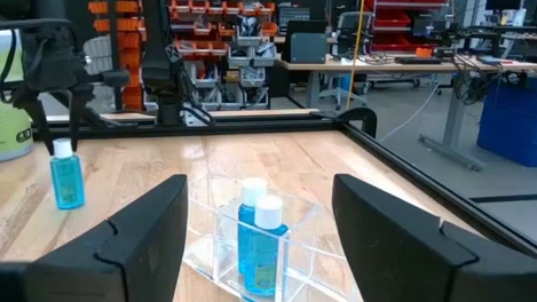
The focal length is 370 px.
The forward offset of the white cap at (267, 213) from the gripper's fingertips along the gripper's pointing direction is 16.2 centimeters.
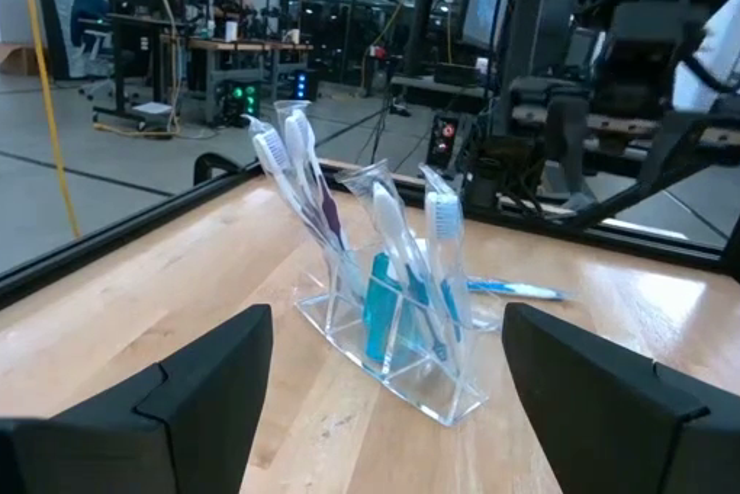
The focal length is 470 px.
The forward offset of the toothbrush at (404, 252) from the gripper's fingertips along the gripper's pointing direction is 20.6 centimeters.
